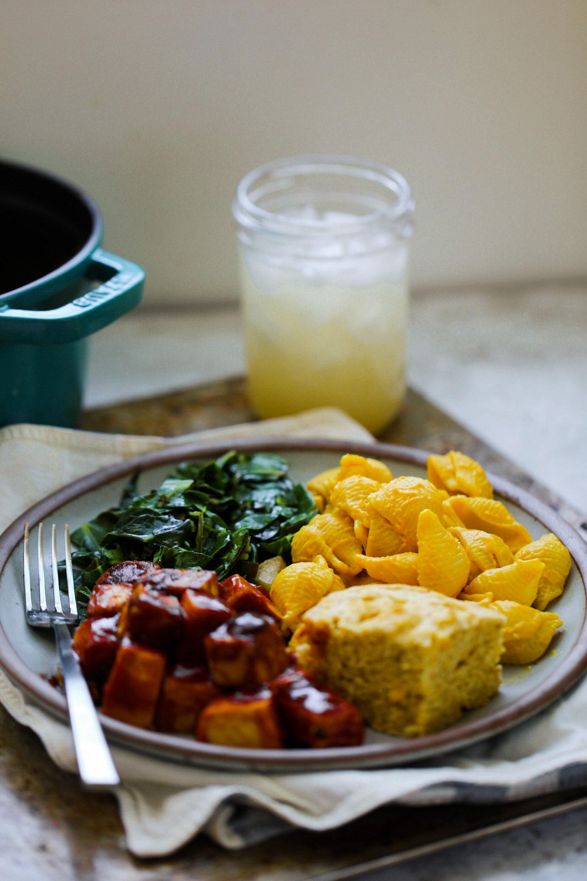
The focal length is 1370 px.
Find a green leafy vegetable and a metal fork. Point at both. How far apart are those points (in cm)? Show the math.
Green leafy vegetable: at (198, 520), depth ≈ 58.6 cm
Metal fork: at (69, 666), depth ≈ 49.4 cm
Offset in the image plane ≈ 6.2 cm
Depth offset = 58.6 − 49.4 = 9.2 cm
Straight-line distance = √(offset in the image plane² + depth offset²) = √(6.2² + 9.2²) = 11.1 cm
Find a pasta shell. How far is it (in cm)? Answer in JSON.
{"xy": [440, 557], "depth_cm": 52.5}
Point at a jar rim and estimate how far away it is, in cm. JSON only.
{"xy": [320, 225], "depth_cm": 65.8}
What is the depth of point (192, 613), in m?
0.487
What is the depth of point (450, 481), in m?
0.584
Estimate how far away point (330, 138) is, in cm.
83.9
